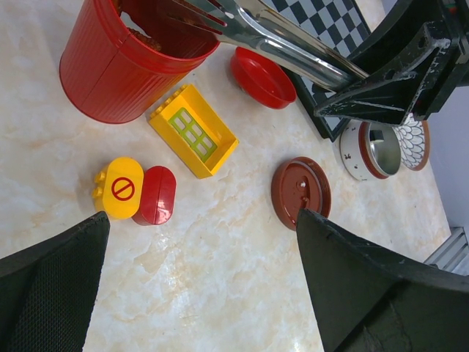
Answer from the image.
Distance, please: fingertips to the yellow block at 116,194. [inches]
=> 7
Distance, please: fingertips to the red bowl at 254,64. [inches]
=> 15
Distance, please: fingertips to the tall red cup at 118,75. [inches]
=> 6
